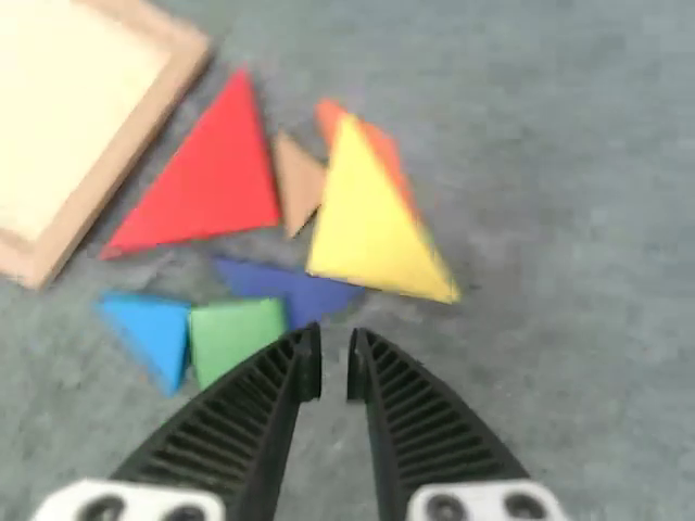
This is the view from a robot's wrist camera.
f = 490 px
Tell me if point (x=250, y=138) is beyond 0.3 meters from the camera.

No.

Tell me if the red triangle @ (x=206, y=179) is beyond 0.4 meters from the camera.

No.

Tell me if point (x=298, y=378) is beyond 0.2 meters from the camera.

No.

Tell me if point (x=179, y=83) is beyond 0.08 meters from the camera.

Yes.

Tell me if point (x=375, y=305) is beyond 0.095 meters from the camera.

Yes.

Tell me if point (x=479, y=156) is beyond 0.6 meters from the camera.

No.

